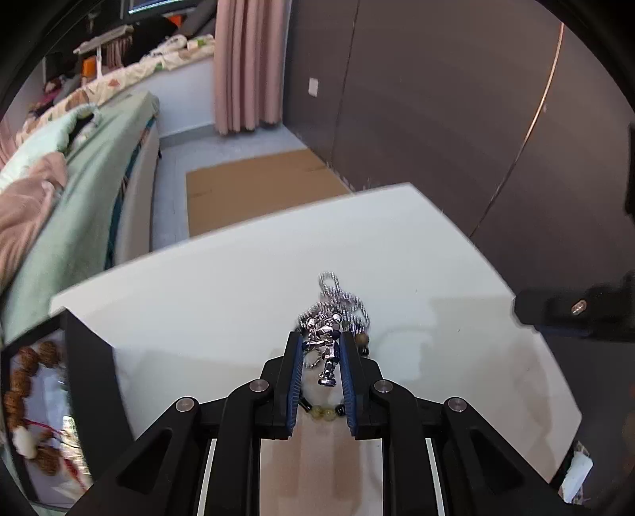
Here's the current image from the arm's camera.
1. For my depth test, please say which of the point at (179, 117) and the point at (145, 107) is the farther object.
point at (179, 117)
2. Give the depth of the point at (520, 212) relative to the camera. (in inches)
15.9
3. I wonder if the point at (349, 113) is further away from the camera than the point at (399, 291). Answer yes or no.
Yes.
